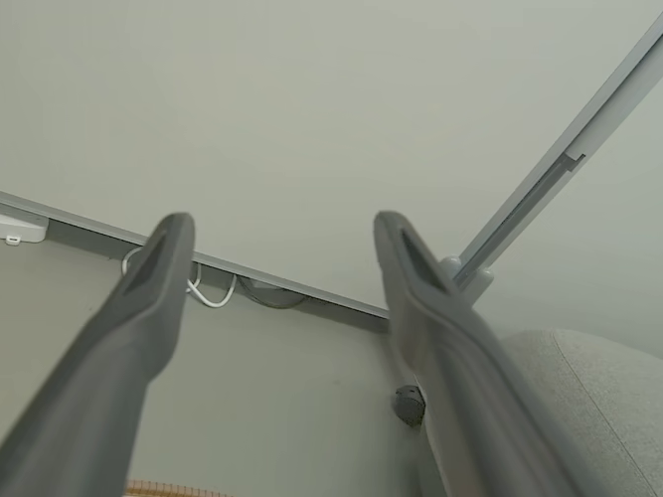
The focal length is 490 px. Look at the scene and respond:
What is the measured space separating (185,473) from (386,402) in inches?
15.27

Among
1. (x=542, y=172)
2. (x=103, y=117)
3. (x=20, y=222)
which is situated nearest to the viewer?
(x=103, y=117)

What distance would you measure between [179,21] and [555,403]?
633mm

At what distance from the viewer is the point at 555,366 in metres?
0.61

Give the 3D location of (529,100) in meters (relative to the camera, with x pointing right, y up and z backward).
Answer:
(0.298, 0.223, -0.729)

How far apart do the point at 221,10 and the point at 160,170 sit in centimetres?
25.0

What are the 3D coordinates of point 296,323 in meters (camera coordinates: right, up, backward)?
(-0.064, -0.138, -0.927)

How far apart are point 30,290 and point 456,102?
26.75 inches

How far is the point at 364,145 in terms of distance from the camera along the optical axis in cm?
73.0

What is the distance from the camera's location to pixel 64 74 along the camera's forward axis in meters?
0.59

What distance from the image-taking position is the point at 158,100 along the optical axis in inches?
24.99

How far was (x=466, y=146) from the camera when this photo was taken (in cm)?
76.2

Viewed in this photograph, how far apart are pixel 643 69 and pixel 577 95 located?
106mm

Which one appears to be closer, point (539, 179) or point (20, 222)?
point (20, 222)

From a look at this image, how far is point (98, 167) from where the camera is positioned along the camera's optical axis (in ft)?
2.24

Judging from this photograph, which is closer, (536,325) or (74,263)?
(74,263)

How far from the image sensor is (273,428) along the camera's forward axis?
73.7cm

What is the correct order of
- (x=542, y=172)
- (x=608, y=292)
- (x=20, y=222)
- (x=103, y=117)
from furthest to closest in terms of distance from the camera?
(x=608, y=292)
(x=542, y=172)
(x=20, y=222)
(x=103, y=117)

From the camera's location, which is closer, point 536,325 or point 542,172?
point 542,172

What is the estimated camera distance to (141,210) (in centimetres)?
74.0

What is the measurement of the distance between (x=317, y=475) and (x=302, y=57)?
581 mm

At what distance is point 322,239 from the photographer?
830mm

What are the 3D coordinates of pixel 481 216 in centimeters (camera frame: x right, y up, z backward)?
(25.8, 5.8, -85.4)
